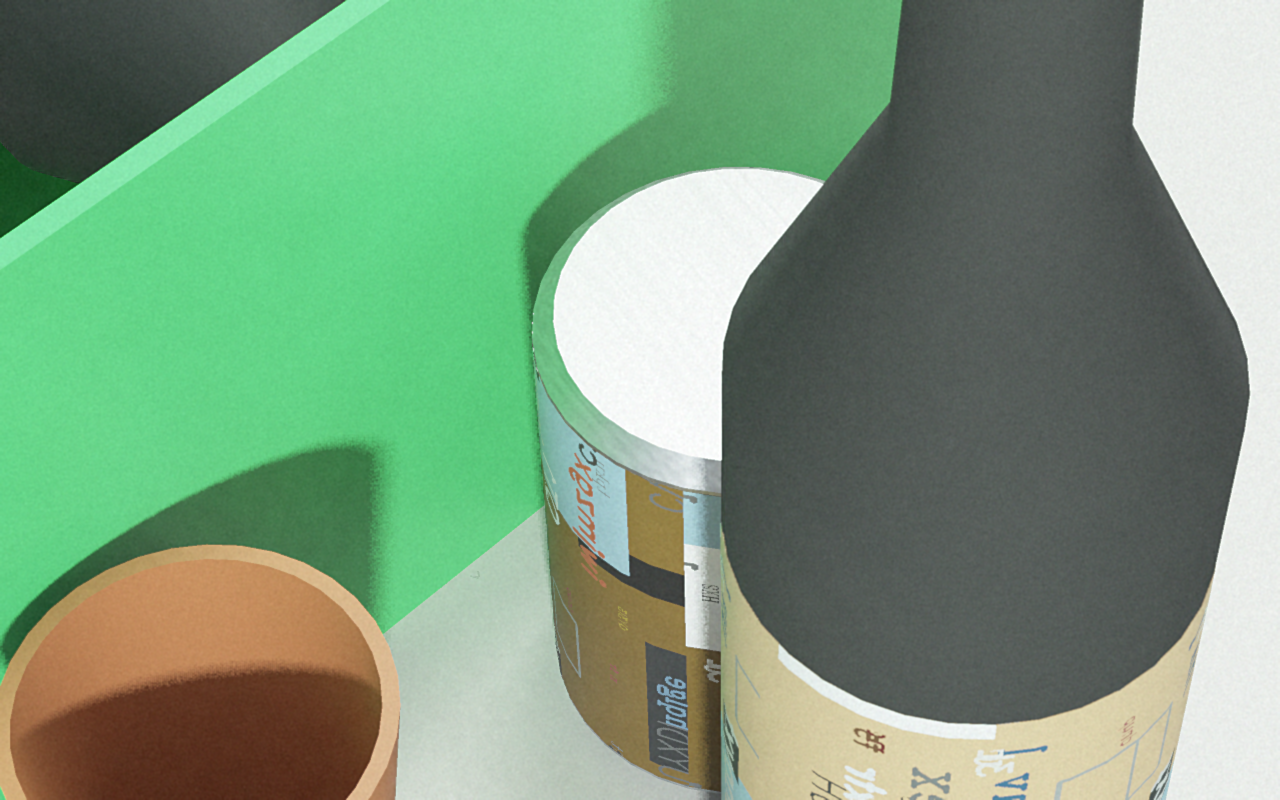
### How far away does pixel (870, 268) sit from the point where this was shot (mm)? Format: JSON
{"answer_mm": 426}

### How far back from the lens is pixel (533, 443) (mm)? Format: JSON
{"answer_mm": 658}

### Which of the two, pixel (38, 281) or pixel (663, 774), is further from the camera? Format: JSON
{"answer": "pixel (663, 774)"}

### When you look at this photo, can you tell me which of the two, pixel (147, 246) or pixel (714, 67), is positioned farther away from the camera that took it? Format: JSON
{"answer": "pixel (714, 67)"}

### So how far is pixel (870, 268) from pixel (147, 246) (mm)? Format: JSON
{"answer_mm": 147}

### Depth of pixel (625, 647) from the viewer (mm)? Format: JSON
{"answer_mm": 600}

